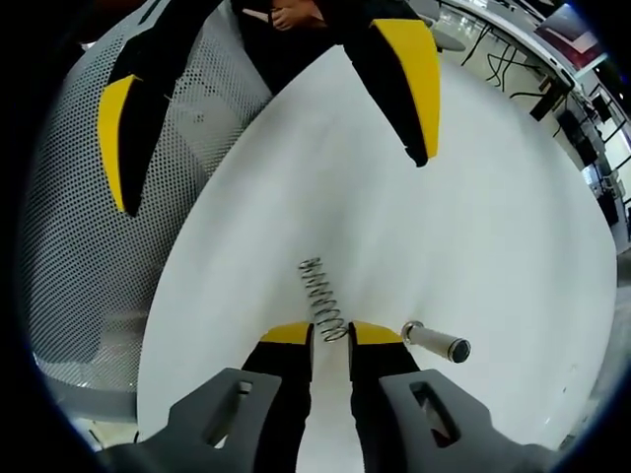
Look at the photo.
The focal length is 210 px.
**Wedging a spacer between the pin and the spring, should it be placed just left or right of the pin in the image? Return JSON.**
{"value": "left"}

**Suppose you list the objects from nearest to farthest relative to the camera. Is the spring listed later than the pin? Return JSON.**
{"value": "yes"}

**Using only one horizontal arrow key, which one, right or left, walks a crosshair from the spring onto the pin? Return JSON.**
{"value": "right"}

